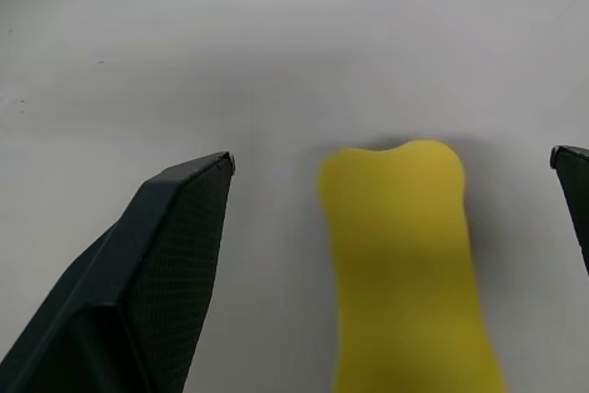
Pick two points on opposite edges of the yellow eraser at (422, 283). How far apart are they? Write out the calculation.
True size ≈ 3.1 cm
Opposite edges: (336, 290), (477, 280)
Size in pixels = √((477 − 336)² + (290 − 280)²) = 141 px
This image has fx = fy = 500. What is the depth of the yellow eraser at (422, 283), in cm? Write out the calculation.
Distance = focal length × true size / size in pixels = 500 × 3.1 / 141 = 11.0 cm
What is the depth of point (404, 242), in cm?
10.6
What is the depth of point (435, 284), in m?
0.10
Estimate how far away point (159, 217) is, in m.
0.07
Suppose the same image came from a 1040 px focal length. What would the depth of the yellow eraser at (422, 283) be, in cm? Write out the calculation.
Distance = focal length × true size / size in pixels = 1040 × 3.1 / 141 = 22.9 cm
